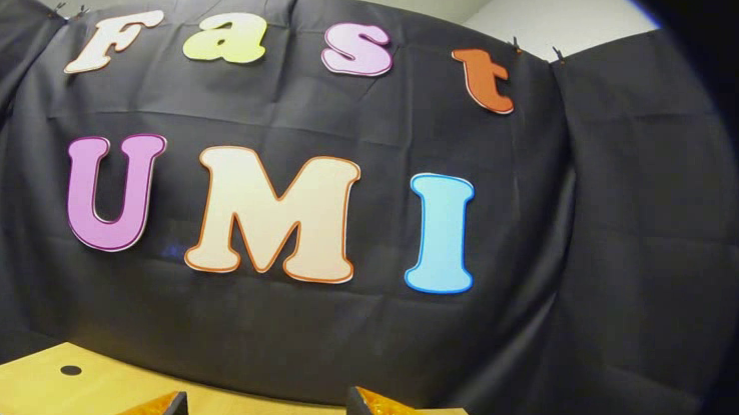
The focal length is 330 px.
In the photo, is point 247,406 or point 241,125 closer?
point 247,406

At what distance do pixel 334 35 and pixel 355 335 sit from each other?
0.925 meters

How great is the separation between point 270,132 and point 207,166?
0.173 m

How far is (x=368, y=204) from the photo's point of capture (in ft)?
2.440

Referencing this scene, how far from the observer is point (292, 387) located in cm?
61.8

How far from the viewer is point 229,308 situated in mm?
613

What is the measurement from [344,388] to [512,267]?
553 mm

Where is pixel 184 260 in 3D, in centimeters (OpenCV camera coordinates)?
(-39.2, 12.4, 59.5)

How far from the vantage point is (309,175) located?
719 millimetres

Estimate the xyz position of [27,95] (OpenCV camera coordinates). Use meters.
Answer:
(-1.037, -0.515, 0.536)

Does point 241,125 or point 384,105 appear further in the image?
point 384,105

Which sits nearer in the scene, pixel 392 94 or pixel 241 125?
pixel 241 125

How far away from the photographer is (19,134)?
0.511 m

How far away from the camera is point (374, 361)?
26.36 inches

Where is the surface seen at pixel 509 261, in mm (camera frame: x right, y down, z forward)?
(385, 143, 801)

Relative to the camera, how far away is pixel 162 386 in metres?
0.502

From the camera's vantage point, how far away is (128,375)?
0.488 m

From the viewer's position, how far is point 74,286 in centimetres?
50.7

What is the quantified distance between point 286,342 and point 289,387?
13.4 cm

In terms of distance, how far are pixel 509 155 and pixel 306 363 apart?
0.831 meters

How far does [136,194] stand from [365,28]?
0.856 m
